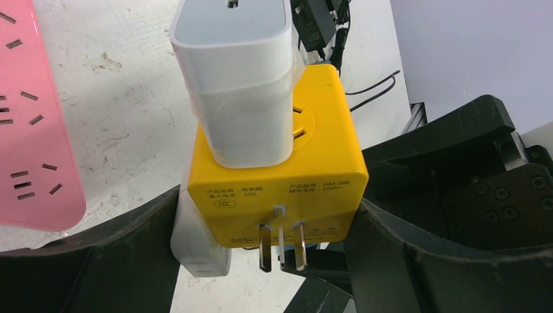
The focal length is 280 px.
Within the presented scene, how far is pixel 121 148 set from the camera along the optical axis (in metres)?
0.224

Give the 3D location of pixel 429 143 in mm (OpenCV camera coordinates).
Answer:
(85, -9, 153)

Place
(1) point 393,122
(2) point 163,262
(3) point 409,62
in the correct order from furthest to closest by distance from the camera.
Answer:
(3) point 409,62, (1) point 393,122, (2) point 163,262

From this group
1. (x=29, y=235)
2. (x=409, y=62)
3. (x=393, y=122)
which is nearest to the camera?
(x=29, y=235)

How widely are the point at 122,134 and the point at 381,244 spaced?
0.211 meters

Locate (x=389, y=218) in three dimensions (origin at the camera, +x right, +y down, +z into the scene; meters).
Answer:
(0.040, 0.020, 0.098)

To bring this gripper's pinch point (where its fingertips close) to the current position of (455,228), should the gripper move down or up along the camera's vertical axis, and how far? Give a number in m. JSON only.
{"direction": "down", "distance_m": 0.020}

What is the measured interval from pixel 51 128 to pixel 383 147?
0.650ft

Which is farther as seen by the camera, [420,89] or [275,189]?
[420,89]

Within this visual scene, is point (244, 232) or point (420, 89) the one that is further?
point (420, 89)

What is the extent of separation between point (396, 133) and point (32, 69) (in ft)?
2.093

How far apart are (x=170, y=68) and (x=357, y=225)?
0.707ft

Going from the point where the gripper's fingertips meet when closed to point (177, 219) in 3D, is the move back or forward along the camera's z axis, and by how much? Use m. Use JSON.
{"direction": "back", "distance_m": 0.034}

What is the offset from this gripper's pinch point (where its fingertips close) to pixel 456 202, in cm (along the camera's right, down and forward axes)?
(10.4, 0.6, 0.2)

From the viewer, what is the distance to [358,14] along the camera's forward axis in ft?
1.619

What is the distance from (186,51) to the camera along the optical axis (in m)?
0.063

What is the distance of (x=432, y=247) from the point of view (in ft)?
0.235

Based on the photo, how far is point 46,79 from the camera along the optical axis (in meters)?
0.166

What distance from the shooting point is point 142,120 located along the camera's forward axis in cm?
23.5

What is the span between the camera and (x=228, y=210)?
104mm

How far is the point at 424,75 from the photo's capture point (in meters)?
0.706

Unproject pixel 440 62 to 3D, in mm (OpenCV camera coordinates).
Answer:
(395, -231, 666)

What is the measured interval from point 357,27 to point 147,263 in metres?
0.516

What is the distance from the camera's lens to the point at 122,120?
0.734 ft

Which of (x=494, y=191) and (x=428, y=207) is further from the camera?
(x=428, y=207)

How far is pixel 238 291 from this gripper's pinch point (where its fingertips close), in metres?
0.217

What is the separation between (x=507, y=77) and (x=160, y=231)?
0.766 m
